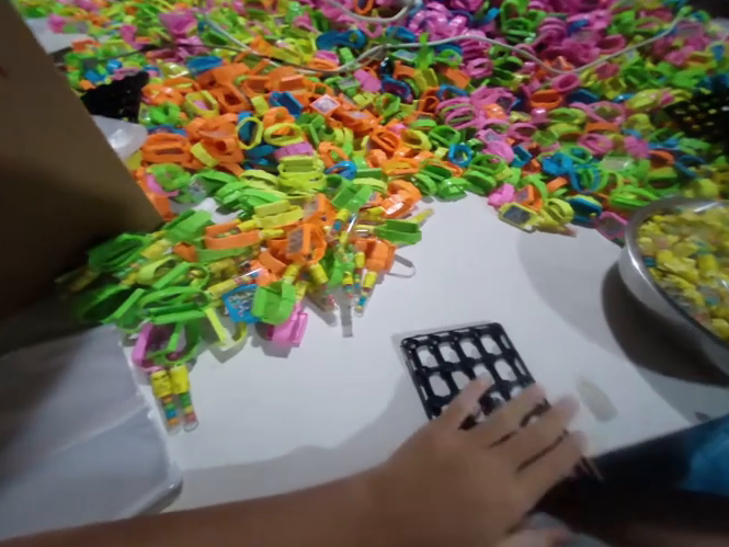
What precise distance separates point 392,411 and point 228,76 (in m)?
0.63

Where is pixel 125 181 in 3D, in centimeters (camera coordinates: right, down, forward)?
(-23.0, -11.8, 31.5)

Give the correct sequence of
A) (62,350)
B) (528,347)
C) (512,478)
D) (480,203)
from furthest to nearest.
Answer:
(480,203)
(528,347)
(62,350)
(512,478)

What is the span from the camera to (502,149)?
56.1cm

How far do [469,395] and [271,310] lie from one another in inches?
7.98

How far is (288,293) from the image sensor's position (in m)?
0.34

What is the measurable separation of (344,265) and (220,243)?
0.13 m

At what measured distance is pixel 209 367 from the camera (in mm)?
345

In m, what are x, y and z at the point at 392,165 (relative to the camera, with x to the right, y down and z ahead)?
(0.046, -0.237, 0.540)

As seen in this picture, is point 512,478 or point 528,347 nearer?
point 512,478

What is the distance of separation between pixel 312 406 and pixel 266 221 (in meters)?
0.24

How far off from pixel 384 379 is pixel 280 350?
109 mm

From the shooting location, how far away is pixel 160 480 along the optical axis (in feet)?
0.94

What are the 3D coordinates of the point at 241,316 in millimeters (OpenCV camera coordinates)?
(-125, 54, 354)

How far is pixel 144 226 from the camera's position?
37.9cm

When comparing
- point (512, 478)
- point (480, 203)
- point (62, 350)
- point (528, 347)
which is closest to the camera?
point (512, 478)

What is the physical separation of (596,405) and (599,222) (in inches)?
14.28

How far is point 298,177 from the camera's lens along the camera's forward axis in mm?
451

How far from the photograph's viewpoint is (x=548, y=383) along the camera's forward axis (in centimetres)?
38.1

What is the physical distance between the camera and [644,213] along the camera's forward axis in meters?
0.46

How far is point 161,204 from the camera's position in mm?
413

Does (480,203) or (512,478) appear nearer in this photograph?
(512,478)
